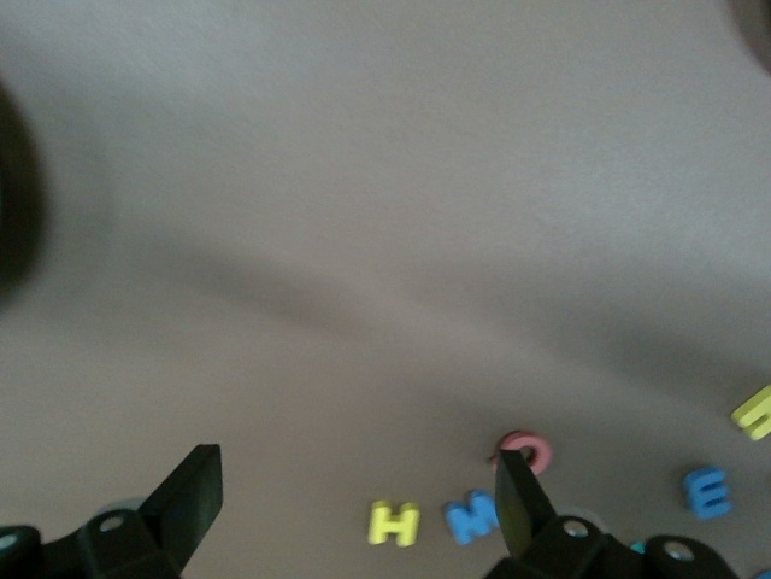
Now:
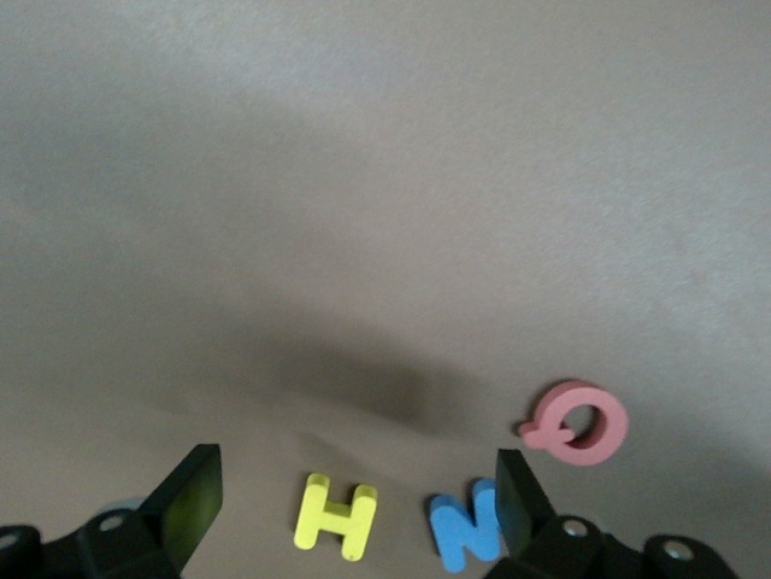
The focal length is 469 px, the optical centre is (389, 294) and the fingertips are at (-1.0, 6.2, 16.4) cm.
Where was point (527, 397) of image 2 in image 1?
[496, 439]
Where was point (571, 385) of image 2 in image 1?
[519, 434]
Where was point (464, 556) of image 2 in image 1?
[468, 535]
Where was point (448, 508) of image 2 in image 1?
[457, 509]
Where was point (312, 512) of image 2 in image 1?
[378, 522]
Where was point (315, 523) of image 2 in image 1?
[380, 529]
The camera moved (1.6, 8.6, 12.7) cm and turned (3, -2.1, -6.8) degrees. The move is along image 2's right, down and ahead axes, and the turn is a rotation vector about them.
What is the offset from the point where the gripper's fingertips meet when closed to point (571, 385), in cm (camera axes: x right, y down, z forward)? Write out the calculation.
Same point in image 1: (519, 434)
Lens distortion: small
Without the rotation = (519, 434) rotated by (-3, 2.1, 6.8) degrees = (521, 479)
Shift in y = 479 - 385 = 94 px
Pixels from centre = 479 - 294 = 185 px
Depth = (focal length * move down - pixels from centre * move ahead) / shift = (469 * 8.6 - 185 * 12.7) / 94 = (4033.4 - 2349.5) / 94 = 1683.9 / 94 = 17.9 cm
Right of the camera = (x - centre x) * depth / focal length = (571 - 389) * 17.9 / 469 = 6.9 cm
Down from the camera = (y - centre y) * depth / focal length = (385 - 294) * 17.9 / 469 = 3.5 cm
Offset = (right, down, depth) - fingertips = (6.9, 3.5, 17.9) - (-1.0, 6.2, 16.4) = (7.9, -2.7, 1.5) cm
Would closing now pinch that exact spot? no
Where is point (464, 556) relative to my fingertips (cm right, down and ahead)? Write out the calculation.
Same point in image 1: (468, 535)
Lens distortion: small
Without the rotation = (468, 535) rotated by (-3, 2.1, 6.8) degrees = (457, 578)
Shift in y = 578 - 556 = 22 px
Pixels from centre = 578 - 294 = 284 px
Depth = (focal length * move down - pixels from centre * move ahead) / shift = (469 * 8.6 - 284 * 12.7) / 22 = (4033.4 - 3606.8) / 22 = 426.6 / 22 = 19.4 cm
Right of the camera = (x - centre x) * depth / focal length = (464 - 389) * 19.4 / 469 = 3.1 cm
Down from the camera = (y - centre y) * depth / focal length = (556 - 294) * 19.4 / 469 = 10.8 cm
Offset = (right, down, depth) - fingertips = (3.1, 10.8, 19.4) - (-1.0, 6.2, 16.4) = (4.1, 4.6, 3.0) cm
Would closing now pinch that exact spot? no
